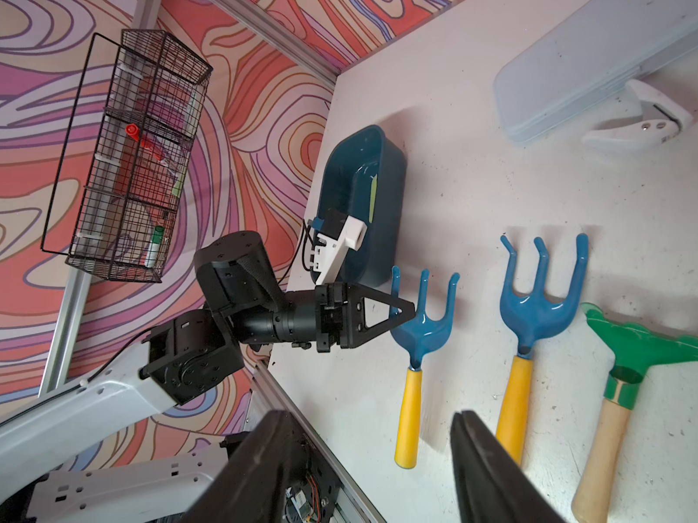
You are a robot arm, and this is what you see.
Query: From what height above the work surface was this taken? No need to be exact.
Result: It's 322 millimeters up.
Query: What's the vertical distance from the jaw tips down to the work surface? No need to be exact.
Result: The drop is 249 millimeters.
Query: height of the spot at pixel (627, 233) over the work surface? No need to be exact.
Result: It's 0 millimeters up.
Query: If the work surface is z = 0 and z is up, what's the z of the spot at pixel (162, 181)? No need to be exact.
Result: It's 289 millimeters up.
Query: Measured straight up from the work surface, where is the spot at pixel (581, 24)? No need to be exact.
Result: Its height is 29 millimeters.
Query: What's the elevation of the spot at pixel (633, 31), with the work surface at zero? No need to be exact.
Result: It's 29 millimeters up.
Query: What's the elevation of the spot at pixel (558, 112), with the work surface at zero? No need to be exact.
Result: It's 22 millimeters up.
